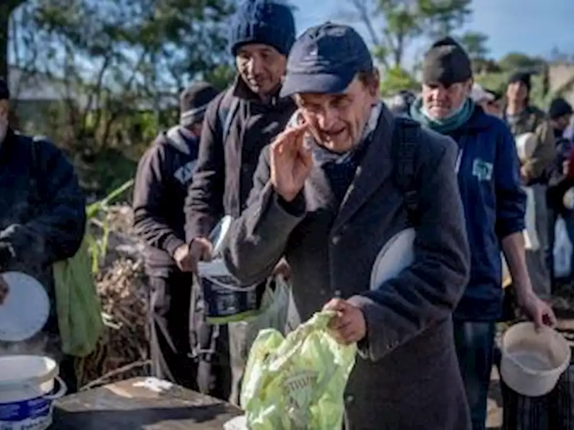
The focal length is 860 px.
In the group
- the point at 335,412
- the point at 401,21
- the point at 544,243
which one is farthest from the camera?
the point at 401,21

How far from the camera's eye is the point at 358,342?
6.29 ft

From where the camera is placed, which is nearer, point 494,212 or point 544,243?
point 494,212

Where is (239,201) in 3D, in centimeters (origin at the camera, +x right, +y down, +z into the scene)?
(-17, -5, 306)

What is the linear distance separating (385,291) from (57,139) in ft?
51.5

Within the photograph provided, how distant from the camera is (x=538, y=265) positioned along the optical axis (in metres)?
6.38

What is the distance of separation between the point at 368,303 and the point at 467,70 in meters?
1.64

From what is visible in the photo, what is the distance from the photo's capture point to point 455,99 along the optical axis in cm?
326

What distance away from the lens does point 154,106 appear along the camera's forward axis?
16611mm

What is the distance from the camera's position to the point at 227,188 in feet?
10.3

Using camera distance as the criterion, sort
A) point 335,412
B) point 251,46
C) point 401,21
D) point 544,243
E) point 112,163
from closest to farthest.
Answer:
point 335,412 → point 251,46 → point 544,243 → point 112,163 → point 401,21

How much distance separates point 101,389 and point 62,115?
1479 cm

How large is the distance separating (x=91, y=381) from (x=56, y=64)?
481 inches

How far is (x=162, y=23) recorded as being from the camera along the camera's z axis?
16.1 meters

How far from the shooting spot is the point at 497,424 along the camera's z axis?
4689 millimetres

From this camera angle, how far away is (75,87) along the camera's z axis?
651 inches

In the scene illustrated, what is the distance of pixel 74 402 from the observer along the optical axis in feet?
8.55

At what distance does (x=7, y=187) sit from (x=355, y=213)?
1.76 metres

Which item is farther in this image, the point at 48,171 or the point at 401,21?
the point at 401,21

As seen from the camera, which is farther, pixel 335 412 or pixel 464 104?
pixel 464 104

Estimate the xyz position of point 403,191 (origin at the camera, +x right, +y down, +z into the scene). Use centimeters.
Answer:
(28, -6, 204)

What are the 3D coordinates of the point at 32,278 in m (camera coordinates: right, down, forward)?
(-0.92, 0.23, 3.16)

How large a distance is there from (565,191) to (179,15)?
10.8 m
